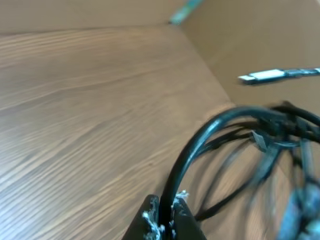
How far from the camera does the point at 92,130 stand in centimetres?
55.8

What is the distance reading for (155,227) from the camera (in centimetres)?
7.0

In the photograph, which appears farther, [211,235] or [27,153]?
[211,235]

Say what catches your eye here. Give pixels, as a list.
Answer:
- silver-tipped plug [263, 75]

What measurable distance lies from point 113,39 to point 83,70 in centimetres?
17.7

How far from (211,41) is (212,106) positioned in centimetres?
27.4

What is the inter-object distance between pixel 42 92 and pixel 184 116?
0.40 metres

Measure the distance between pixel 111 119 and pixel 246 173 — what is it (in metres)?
0.49

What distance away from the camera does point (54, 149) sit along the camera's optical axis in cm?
48.7

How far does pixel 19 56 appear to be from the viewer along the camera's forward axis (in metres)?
0.54

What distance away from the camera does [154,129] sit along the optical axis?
67.3 cm

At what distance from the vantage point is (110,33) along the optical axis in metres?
0.76

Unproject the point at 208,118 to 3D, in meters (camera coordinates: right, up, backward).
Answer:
(0.161, 0.007, -0.854)

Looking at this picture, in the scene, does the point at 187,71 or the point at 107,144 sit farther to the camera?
the point at 187,71

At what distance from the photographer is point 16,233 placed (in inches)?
15.35

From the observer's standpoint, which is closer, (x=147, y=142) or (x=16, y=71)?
(x=16, y=71)

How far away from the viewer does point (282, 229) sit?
2.653 feet

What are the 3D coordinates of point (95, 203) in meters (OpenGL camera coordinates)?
(-0.119, -0.155, -0.484)
